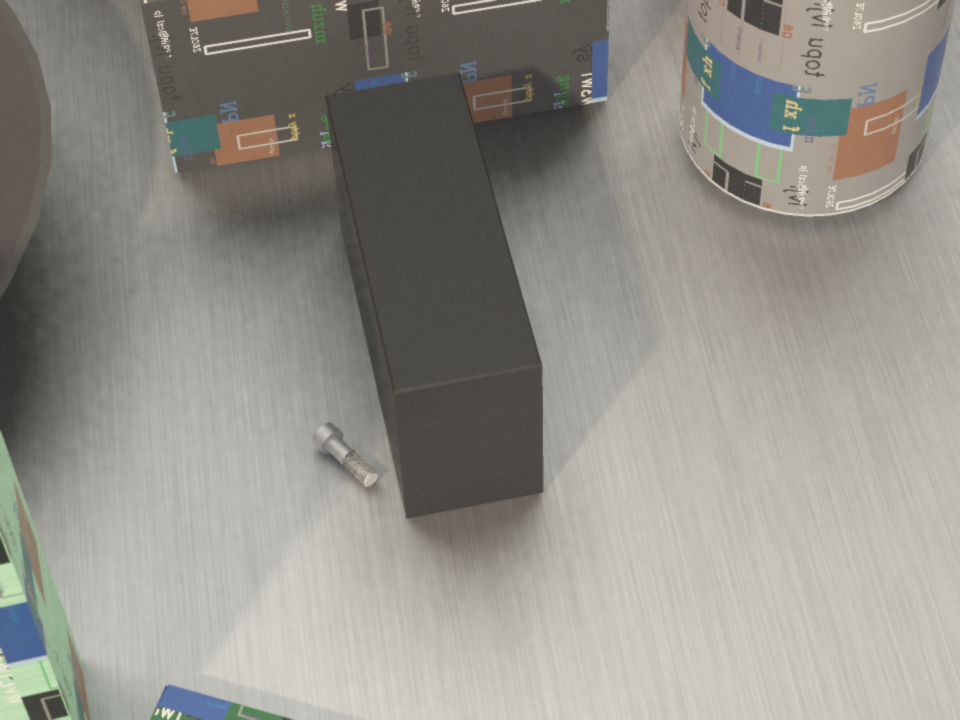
**Question:** How far back from the lens is the block at (x=437, y=296) in millimetres?
**Answer:** It's about 558 millimetres away.

**Question:** Say how much deeper the spot at (x=956, y=21) sits than the spot at (x=494, y=406). [millimetres]
**Answer:** It's 137 millimetres farther away.

**Question:** Quick one: depth of the bolt at (x=343, y=452) in millimetres?
**Answer:** 593 millimetres from the camera.

**Question:** From the camera, how far is the spot at (x=438, y=442) in millimetres?
**Answer:** About 562 millimetres.

